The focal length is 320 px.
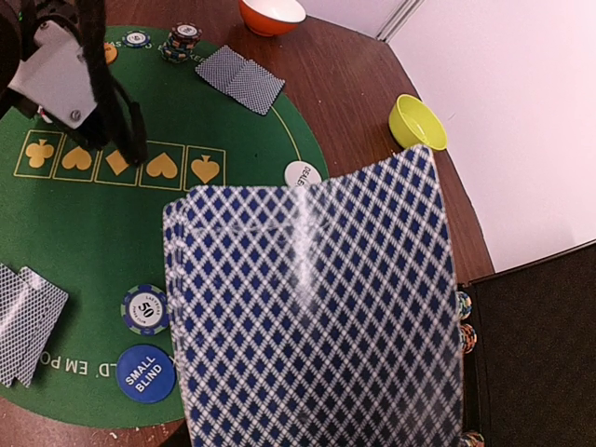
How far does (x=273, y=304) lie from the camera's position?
64 millimetres

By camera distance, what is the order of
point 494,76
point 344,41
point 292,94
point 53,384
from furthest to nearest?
point 344,41 → point 494,76 → point 292,94 → point 53,384

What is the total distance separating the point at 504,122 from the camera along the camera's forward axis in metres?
0.478

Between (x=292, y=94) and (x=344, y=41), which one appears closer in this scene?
(x=292, y=94)

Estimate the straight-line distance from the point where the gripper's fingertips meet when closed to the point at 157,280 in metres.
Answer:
0.201

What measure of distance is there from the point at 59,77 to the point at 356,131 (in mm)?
395

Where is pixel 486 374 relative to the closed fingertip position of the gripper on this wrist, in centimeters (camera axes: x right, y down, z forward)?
(23.7, 14.4, 23.7)

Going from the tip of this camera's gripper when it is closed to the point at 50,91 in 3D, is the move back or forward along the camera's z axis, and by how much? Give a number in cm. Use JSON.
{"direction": "forward", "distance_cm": 4.2}

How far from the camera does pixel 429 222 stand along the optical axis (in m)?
0.062

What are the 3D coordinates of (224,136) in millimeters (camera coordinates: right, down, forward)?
(-88, -96, 343)

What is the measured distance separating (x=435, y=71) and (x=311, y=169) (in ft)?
1.461

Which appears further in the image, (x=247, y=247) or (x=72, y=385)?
(x=72, y=385)

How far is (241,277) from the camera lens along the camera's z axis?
2.57 inches

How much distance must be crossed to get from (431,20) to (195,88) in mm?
574

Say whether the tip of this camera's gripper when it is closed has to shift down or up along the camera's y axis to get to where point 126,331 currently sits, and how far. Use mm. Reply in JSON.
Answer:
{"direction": "down", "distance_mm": 35}

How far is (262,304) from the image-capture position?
2.52 inches

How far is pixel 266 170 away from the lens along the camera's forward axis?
1.145ft

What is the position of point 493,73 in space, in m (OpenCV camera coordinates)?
(0.365, -0.283, 0.484)

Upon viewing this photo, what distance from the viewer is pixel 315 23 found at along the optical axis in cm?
56.5

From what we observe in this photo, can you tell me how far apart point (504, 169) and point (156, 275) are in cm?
56.0

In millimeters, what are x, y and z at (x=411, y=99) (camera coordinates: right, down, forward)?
(185, -207, 489)

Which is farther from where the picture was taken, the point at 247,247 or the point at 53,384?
the point at 53,384

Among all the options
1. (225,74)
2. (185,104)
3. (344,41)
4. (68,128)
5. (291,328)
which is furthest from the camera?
(344,41)

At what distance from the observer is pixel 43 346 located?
0.549 ft

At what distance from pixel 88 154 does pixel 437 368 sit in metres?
0.329

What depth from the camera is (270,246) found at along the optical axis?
7.0 centimetres

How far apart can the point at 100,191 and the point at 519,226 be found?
0.606 meters
